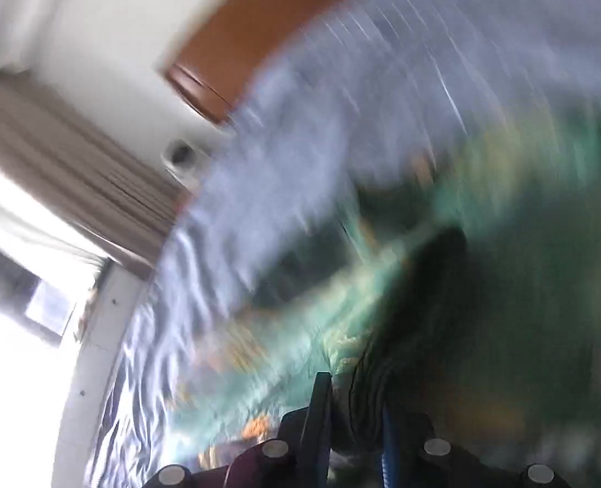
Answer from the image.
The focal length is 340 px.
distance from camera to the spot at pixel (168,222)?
That's 230 centimeters.
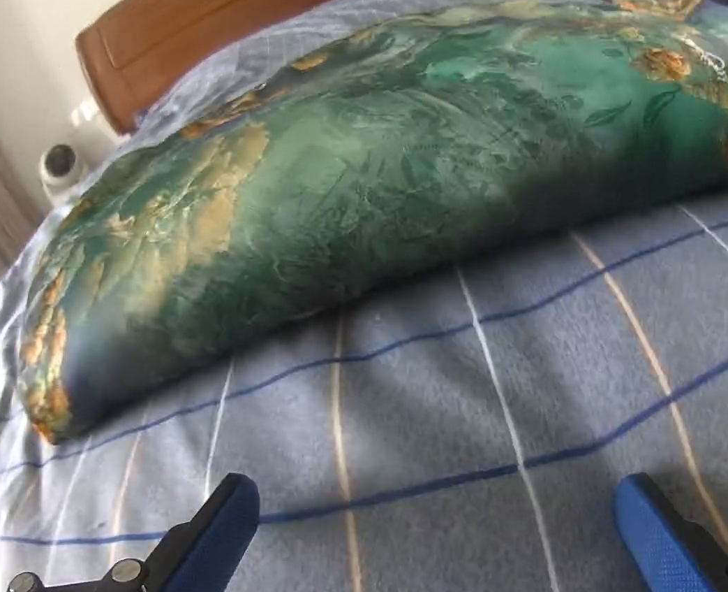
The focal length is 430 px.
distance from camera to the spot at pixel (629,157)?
That's 13 centimeters.
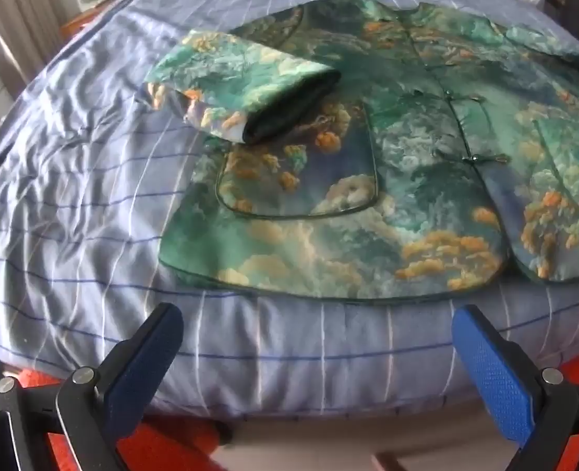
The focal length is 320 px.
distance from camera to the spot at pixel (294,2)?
That's 62 centimeters.
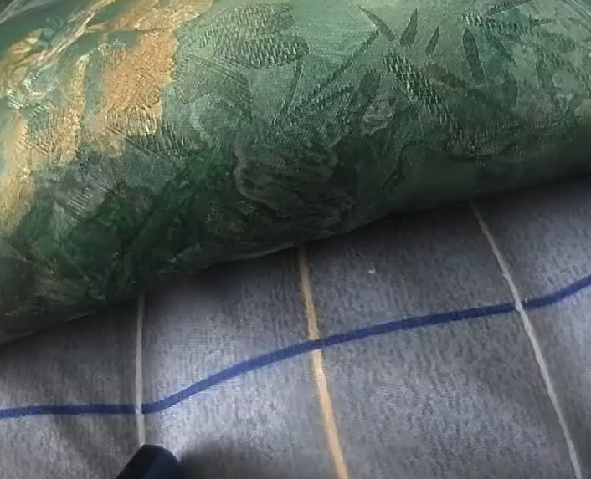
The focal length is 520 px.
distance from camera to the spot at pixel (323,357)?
That's 11 centimeters.
